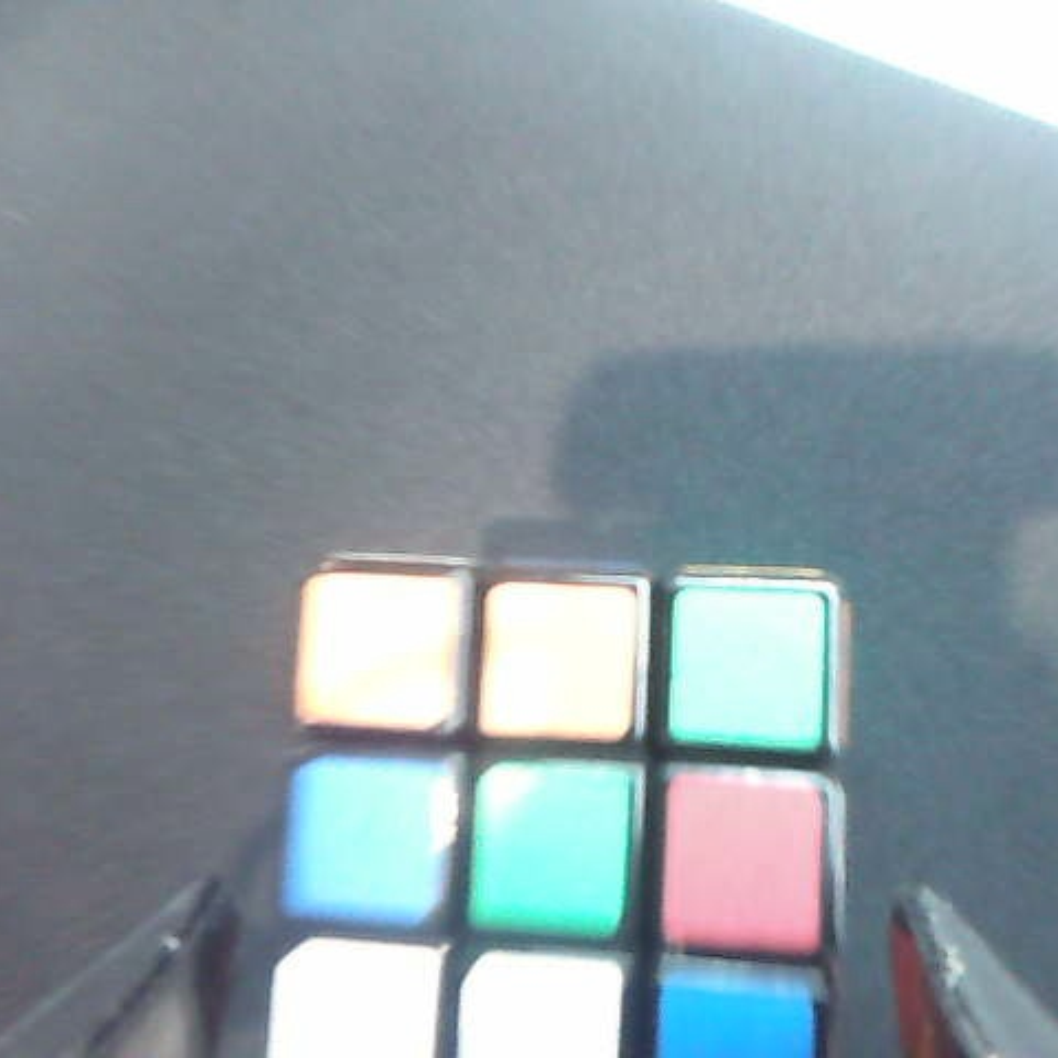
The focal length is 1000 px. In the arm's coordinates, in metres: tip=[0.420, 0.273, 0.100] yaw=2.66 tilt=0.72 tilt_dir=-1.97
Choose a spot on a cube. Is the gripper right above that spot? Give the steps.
Cube: at (567, 752)
Going straight down, the gripper lands at: (579, 906)
Offset right in the picture ≈ -0.001 m
Offset up in the picture ≈ 0.015 m
Picture right, in the arm's axes = (cos(yaw), sin(yaw)) = (cos(2.66), sin(2.66)) = (-0.886, 0.463)
Picture up, in the arm's axes = (-sin(yaw), cos(yaw)) = (-0.463, -0.886)
Move = offset right × picture right + offset up × picture up = -0.001 × (-0.886, 0.463) + 0.015 × (-0.463, -0.886) = (-0.006, -0.014) m
Goal = tip + move = (0.420, 0.273) + (-0.006, -0.014) = (0.414, 0.259) m
Distance to move = √((-0.006)² + (-0.014)²) = 0.015 m
Lined up (within 0.02 m)? 0.015 < 0.02, so yes
